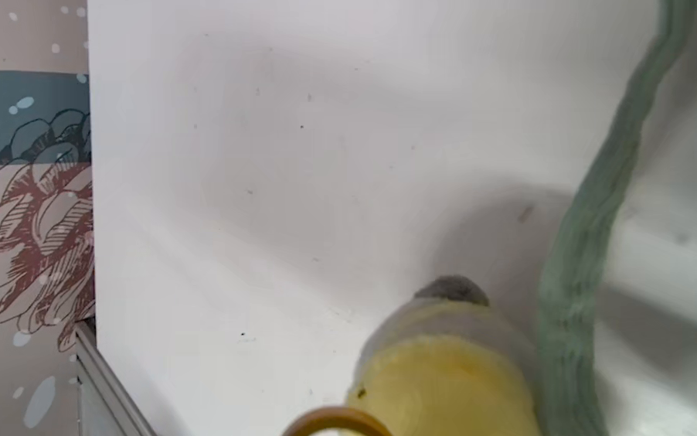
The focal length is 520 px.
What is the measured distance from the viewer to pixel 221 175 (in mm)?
315

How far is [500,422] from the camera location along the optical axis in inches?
5.19

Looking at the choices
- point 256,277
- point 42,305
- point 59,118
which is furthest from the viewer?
point 42,305

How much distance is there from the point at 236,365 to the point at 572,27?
10.18 inches

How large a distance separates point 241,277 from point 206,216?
0.051 meters

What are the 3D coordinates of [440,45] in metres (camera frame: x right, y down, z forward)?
(0.032, -0.058, 0.196)

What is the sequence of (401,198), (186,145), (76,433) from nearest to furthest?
1. (401,198)
2. (186,145)
3. (76,433)

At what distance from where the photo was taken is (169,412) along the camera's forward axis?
0.420m

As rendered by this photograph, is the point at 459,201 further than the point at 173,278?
No

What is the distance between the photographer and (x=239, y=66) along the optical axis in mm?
289

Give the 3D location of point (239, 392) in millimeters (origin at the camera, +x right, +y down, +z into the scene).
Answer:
(-72, 106, 329)

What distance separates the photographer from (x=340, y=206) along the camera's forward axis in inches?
9.53

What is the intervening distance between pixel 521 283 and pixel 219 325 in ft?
0.716

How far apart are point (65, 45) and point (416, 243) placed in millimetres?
464

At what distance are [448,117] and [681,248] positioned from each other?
0.082 m

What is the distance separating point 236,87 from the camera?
0.294 metres

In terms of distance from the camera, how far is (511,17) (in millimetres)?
175

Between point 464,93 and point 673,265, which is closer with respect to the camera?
point 673,265

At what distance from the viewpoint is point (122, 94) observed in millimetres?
414

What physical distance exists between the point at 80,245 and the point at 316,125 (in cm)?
44.8

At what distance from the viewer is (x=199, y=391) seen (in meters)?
0.372

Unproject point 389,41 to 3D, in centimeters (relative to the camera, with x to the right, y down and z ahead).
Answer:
(1.5, -6.5, 21.1)

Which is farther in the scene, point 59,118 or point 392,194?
point 59,118
